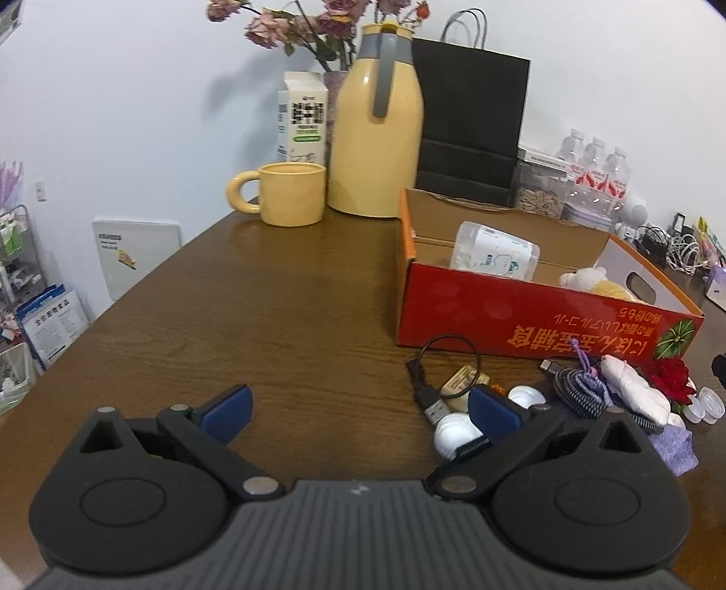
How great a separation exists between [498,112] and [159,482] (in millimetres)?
662

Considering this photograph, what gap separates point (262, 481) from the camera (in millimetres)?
60

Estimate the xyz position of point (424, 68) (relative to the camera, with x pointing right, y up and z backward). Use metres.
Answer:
(0.114, 0.427, -0.502)

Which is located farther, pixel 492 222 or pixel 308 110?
pixel 308 110

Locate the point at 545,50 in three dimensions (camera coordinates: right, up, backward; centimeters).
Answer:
(39.8, 54.7, -49.7)

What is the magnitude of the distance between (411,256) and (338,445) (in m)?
0.128

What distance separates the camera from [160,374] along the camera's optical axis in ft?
0.679

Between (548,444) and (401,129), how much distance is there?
1.527 ft

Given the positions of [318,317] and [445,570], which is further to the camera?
[318,317]

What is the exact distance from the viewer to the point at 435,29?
1.715 ft

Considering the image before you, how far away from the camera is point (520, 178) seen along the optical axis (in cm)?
56.7

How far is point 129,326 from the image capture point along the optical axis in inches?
9.63

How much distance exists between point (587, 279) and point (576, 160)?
479 millimetres

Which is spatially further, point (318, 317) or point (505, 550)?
point (318, 317)

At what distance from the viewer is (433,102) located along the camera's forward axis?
1.744 feet

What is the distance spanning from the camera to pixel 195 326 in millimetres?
256

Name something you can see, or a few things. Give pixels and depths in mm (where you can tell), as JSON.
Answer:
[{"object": "yellow mug", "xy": [291, 193], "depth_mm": 427}, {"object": "braided cable", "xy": [581, 386]}, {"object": "white packet", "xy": [497, 252], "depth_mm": 301}, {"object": "red cardboard box", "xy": [522, 318], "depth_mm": 229}, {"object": "black USB cable", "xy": [426, 396]}, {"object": "white pouch", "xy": [635, 386], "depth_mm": 167}]

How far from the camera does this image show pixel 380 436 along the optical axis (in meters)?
0.188
